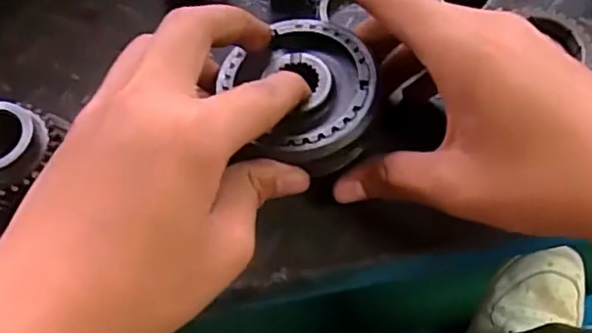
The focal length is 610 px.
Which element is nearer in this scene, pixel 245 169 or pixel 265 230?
pixel 245 169

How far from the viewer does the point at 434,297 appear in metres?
0.88

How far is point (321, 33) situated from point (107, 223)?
151mm

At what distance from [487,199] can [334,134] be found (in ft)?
0.24

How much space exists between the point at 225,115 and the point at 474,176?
0.346 ft

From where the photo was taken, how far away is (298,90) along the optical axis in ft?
0.92

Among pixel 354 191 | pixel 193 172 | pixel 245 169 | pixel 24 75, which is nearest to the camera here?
pixel 193 172

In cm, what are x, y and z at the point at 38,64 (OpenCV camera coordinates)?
(-15.5, -6.2, 36.9)

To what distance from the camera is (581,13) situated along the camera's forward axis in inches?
14.83

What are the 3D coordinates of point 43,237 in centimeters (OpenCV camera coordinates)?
(-8.8, 2.5, 21.4)

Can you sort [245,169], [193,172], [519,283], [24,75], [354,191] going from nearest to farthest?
[193,172], [245,169], [354,191], [24,75], [519,283]

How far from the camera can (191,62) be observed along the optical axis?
0.808 feet

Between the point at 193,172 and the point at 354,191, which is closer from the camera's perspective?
the point at 193,172

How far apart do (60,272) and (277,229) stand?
4.81 inches

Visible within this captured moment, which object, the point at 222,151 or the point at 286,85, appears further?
the point at 286,85

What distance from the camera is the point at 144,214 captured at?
21.0cm

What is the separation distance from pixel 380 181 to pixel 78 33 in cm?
21.4

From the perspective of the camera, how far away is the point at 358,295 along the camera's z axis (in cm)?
89.7

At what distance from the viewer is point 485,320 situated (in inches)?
25.89

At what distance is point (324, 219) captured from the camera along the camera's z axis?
0.31 meters

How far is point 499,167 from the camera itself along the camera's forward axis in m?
0.25

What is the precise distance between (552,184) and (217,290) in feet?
0.45

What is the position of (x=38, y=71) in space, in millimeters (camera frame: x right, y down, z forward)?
(-153, -56, 366)
